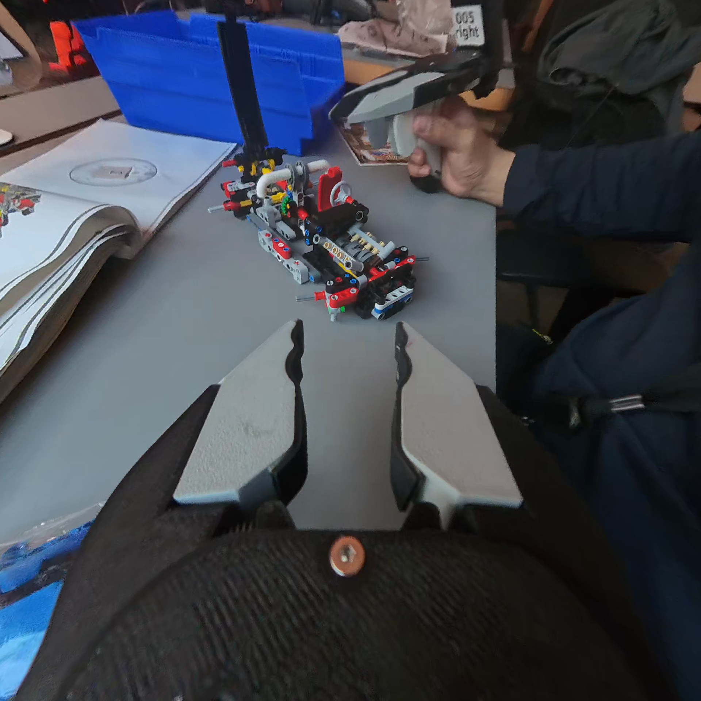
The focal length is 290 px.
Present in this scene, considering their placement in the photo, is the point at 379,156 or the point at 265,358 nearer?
the point at 265,358

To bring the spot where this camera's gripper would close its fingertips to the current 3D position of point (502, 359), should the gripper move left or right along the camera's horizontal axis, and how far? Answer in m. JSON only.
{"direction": "right", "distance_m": 0.169}

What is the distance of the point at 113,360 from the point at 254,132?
24.1cm

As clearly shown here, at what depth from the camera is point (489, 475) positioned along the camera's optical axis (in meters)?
0.067

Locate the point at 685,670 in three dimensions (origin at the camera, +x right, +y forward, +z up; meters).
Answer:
(0.154, 0.135, -0.147)

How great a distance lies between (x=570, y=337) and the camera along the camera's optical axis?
0.843 feet

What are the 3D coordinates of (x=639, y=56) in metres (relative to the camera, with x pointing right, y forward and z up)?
(0.728, 0.740, 0.739)

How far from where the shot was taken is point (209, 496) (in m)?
0.062

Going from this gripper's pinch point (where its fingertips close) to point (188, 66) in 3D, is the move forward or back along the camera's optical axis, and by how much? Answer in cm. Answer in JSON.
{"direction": "forward", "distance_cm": 20.5}

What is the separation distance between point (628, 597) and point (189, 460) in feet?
0.287

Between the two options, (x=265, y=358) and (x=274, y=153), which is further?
(x=274, y=153)

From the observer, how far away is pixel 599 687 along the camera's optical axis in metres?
0.038

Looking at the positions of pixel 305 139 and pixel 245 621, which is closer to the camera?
pixel 245 621

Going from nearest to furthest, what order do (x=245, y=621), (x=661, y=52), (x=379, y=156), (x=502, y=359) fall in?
(x=245, y=621) < (x=502, y=359) < (x=379, y=156) < (x=661, y=52)

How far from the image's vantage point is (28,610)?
0.343 feet

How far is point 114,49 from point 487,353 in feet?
1.822

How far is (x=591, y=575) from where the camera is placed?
51mm

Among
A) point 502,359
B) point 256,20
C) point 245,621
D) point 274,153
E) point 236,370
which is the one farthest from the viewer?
point 256,20

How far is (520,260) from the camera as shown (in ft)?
1.204

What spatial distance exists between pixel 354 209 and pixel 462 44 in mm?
240

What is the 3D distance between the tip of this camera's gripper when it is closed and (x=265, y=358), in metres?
0.060

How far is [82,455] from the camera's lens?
6.35 inches

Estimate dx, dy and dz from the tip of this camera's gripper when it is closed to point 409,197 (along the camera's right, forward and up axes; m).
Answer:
(0.076, 0.224, 0.181)

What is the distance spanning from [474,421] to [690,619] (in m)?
0.169

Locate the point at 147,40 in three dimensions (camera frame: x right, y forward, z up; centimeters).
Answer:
(-23.7, 34.4, 36.2)

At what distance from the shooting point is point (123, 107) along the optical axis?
41.4 centimetres
